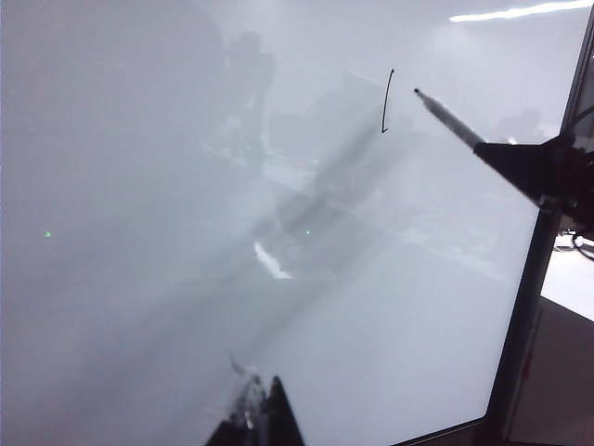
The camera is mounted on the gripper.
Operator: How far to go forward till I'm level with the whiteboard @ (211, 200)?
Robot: The whiteboard lies ahead of the gripper tips, along the gripper axis, by 29.0cm.
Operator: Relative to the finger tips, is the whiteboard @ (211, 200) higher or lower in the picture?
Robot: The whiteboard @ (211, 200) is higher in the picture.
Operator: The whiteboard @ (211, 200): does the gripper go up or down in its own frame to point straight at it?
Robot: To aim directly at the whiteboard @ (211, 200), the end effector must shift, in its own frame, down.
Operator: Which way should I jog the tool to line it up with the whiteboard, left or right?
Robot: Relative to my fingers, the whiteboard is on my left.
